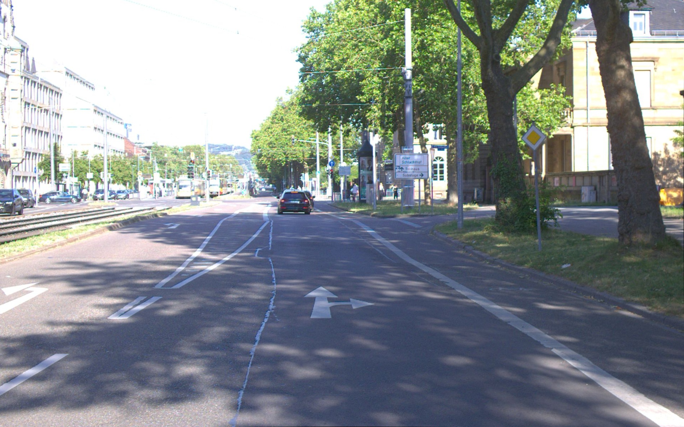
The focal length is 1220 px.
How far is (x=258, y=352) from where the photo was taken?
1162 cm

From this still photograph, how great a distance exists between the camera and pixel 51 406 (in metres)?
8.61

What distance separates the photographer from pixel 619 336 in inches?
534

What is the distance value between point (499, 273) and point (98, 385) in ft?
50.9

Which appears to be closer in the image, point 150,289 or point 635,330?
point 635,330

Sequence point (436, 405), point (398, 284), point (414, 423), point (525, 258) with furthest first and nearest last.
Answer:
point (525, 258) > point (398, 284) > point (436, 405) > point (414, 423)

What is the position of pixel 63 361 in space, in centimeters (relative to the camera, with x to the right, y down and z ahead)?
(-245, 134, 1083)

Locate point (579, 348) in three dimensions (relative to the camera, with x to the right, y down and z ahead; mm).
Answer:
(2443, 1410, 12433)

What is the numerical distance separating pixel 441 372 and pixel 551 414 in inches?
76.5

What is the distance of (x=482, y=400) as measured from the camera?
29.7ft

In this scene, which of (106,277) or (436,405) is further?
(106,277)

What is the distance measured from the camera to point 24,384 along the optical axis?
9.50m

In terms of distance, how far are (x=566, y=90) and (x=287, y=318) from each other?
202 feet

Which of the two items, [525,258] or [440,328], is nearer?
[440,328]

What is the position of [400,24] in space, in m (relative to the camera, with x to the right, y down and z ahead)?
(3.26, -9.81, 65.29)

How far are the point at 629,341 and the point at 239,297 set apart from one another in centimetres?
628

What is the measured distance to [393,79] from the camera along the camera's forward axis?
68.1 metres

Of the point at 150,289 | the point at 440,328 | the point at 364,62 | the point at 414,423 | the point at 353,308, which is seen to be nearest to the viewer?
the point at 414,423

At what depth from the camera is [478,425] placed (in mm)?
8134

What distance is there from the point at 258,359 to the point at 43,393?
2.51 metres

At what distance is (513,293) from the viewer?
19.2 metres

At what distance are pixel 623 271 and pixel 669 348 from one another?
27.0 feet

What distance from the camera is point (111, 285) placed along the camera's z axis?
18.9m
